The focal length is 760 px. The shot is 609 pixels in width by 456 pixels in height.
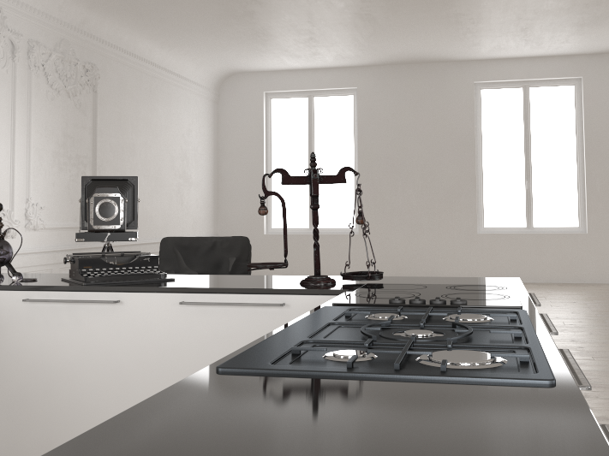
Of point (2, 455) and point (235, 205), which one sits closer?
point (2, 455)

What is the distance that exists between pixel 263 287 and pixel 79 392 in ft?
2.57

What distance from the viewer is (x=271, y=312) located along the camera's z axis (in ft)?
8.59

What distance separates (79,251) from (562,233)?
7807 millimetres

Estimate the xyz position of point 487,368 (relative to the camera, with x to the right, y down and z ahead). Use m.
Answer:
(0.29, 0.22, 1.22)

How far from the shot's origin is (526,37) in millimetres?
11208

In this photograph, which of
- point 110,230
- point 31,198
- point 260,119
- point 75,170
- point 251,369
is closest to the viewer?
point 251,369

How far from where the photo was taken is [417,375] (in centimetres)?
115

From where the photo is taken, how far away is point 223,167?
14.0 metres

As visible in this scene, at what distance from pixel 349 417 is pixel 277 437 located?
0.38 ft

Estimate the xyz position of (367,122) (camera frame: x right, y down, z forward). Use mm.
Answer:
(1129, -1877, 13369)

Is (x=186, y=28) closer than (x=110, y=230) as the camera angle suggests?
No

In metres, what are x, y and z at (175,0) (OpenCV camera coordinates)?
(-1.60, -2.81, 9.17)

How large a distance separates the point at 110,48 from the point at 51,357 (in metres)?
7.87

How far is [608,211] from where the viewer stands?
12.5 metres

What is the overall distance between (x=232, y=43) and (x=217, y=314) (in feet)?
30.8

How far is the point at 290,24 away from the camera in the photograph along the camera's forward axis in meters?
10.4

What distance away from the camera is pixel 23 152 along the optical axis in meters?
8.15

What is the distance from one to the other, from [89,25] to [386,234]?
633cm

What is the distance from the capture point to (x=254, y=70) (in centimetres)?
1367

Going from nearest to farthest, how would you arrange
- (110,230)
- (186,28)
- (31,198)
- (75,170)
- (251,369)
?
1. (251,369)
2. (110,230)
3. (31,198)
4. (75,170)
5. (186,28)

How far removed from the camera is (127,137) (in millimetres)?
10484

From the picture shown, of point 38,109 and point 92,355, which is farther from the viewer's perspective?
point 38,109
